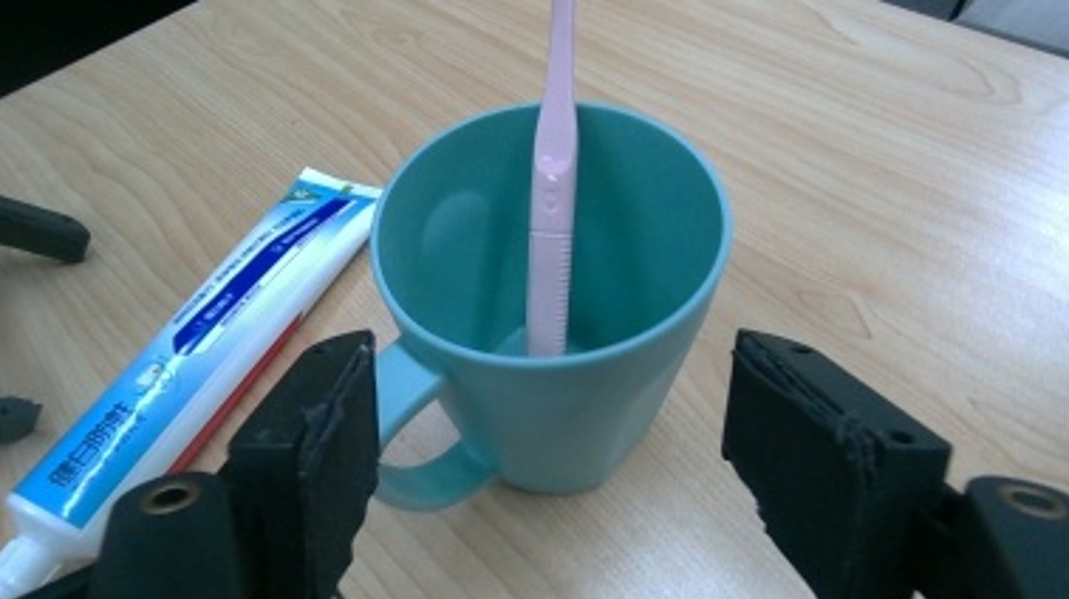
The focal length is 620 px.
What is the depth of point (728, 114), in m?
0.312
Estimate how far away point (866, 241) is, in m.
0.260
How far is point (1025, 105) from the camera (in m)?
0.294
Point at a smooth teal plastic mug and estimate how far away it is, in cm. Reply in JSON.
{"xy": [552, 416], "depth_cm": 14.8}
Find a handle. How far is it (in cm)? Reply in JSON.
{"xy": [428, 487], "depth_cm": 18.4}
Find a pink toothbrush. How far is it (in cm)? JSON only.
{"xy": [552, 190], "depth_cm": 17.0}
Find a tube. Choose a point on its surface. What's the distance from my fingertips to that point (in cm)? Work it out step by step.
Where the fingertips would meet: pixel (548, 374), depth ~ 11.2 cm
Tube: pixel (128, 442), depth ~ 20.8 cm
Forward = object depth - fingertip depth = 20.8 - 11.2 = 9.6 cm
Right of the fingertips ~ -13.5 cm
Down from the fingertips ~ 2.9 cm
Total distance = sqrt(forward**2 + right**2 + down**2) = sqrt(9.6**2 + (-13.5)**2 + 2.9**2) = 16.8 cm
